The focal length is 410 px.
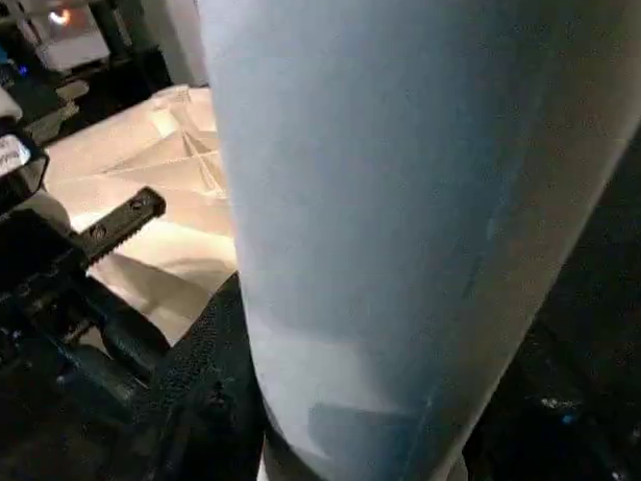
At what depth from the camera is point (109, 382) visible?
169mm

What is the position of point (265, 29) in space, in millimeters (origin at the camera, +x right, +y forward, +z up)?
(-5, 41, 21)

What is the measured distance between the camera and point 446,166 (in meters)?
0.043

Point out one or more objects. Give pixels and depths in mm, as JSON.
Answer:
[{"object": "leg", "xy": [408, 199], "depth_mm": 45}]

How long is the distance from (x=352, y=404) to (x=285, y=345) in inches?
0.54

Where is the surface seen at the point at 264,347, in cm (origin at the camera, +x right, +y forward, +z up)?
(-0.9, 6.7, -1.8)

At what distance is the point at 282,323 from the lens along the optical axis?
60 mm

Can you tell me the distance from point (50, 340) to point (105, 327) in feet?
0.069

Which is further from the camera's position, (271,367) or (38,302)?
(38,302)

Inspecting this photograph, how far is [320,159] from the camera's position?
45 millimetres

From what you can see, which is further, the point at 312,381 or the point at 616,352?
the point at 616,352

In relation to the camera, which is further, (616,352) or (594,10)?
(616,352)

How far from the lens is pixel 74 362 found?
0.169 meters

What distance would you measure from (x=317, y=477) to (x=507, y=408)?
0.117 ft

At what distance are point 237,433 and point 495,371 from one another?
0.044 metres

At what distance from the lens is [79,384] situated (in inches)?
6.67

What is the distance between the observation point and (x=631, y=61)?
0.040m

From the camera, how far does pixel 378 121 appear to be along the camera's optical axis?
0.041 m
